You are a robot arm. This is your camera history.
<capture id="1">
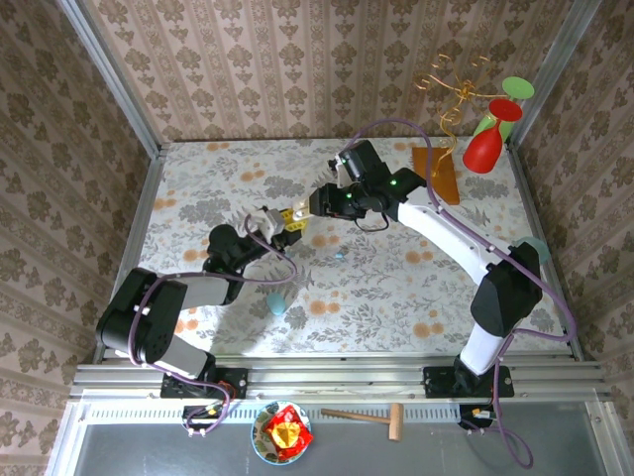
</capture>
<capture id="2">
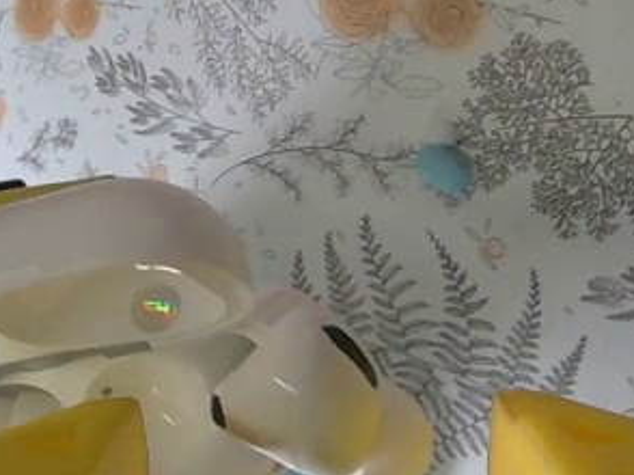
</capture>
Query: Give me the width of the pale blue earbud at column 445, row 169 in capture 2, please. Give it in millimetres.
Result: I'd say 21 millimetres.
